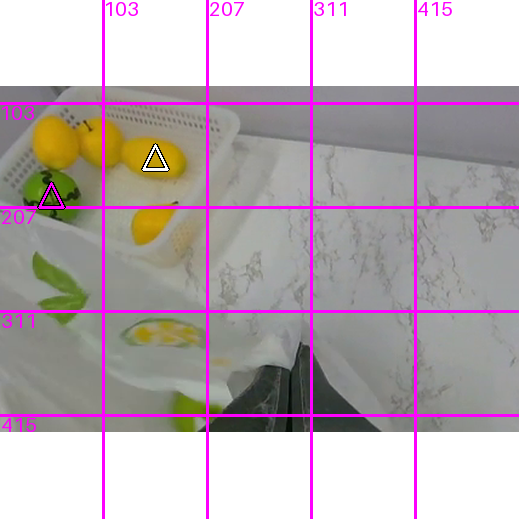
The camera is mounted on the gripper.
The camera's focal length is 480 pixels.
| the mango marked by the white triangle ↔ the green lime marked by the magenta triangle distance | 0.166 m |
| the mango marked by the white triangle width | 0.061 m |
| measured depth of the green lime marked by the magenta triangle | 0.712 m |
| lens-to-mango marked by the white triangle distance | 0.743 m |
